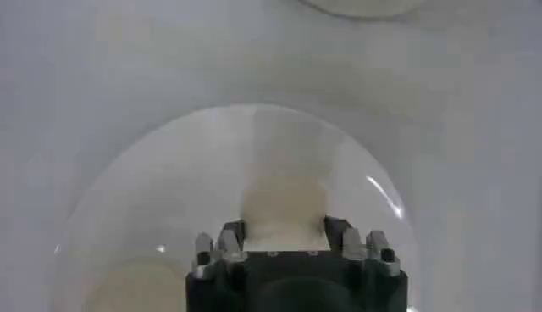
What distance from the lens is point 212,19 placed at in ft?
0.830

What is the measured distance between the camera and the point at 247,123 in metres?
0.236

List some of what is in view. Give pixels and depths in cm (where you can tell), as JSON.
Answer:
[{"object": "plate", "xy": [135, 195], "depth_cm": 22.2}, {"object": "pale baozi", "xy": [284, 206]}]

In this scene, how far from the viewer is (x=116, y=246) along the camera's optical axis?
220mm

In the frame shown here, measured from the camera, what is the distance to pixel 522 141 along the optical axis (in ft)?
1.061

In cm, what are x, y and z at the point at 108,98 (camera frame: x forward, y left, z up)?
(23.1, 13.9, 5.2)

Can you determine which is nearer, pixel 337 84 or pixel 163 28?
pixel 163 28

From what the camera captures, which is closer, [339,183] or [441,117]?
[339,183]

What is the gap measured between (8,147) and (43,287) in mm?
114

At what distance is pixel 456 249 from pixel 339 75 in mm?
229

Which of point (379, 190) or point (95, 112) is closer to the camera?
point (95, 112)

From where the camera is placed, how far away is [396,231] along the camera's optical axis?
26.8 centimetres

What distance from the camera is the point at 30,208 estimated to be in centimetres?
21.6

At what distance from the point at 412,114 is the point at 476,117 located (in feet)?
0.276

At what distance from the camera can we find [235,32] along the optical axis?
10.13 inches

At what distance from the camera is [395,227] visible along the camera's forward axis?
0.267m

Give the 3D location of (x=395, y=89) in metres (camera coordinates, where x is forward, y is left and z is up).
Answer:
(0.291, -0.130, 0.075)

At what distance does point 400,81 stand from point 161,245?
285mm
